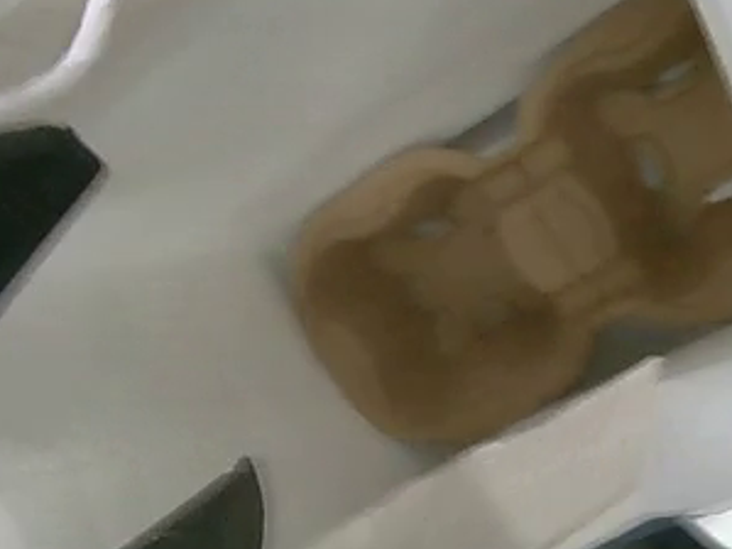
Query: How much distance separates the camera from pixel (691, 214)? Answer in a sentence.
Result: Along the camera's viewing axis, pixel (691, 214) is 32.5 cm out.
Query: How much distance separates the camera from pixel (534, 332)? Answer in a sentence.
Result: Along the camera's viewing axis, pixel (534, 332) is 34.6 cm out.
Query: How much distance separates the camera from pixel (175, 535)? Answer in a sentence.
Result: Along the camera's viewing axis, pixel (175, 535) is 11.4 cm out.
